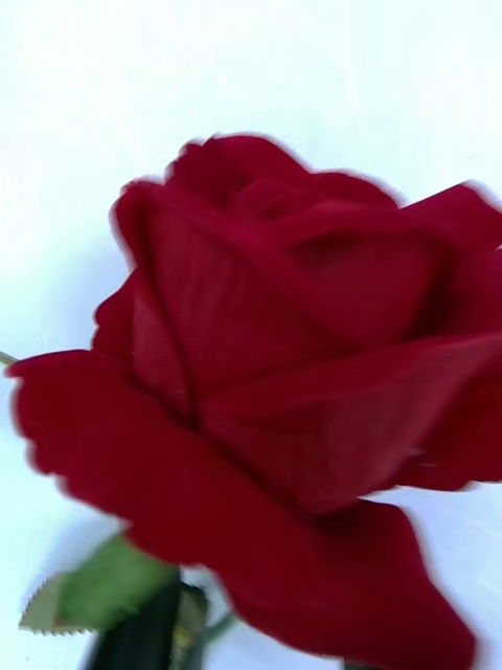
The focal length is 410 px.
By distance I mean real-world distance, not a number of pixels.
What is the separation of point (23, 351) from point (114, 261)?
42 mm

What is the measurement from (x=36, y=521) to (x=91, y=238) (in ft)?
0.315

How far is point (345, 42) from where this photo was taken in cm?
10.1

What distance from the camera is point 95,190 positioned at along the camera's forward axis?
11.6 centimetres

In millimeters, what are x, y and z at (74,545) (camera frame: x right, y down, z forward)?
(-57, 70, 136)

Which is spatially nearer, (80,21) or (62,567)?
(80,21)

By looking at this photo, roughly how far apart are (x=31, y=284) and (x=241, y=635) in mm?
130

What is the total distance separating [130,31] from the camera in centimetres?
10.8

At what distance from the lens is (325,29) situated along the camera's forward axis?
0.102 m

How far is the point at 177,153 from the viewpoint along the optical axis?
4.34 inches

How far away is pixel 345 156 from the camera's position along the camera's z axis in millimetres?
105

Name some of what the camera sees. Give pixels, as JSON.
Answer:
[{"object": "red flower", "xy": [283, 387]}]

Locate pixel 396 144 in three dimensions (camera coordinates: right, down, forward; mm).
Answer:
(38, -49, 104)

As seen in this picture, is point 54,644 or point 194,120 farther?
point 54,644

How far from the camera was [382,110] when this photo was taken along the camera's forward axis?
103mm

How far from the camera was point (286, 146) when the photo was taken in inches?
4.22

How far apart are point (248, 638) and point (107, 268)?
126 millimetres
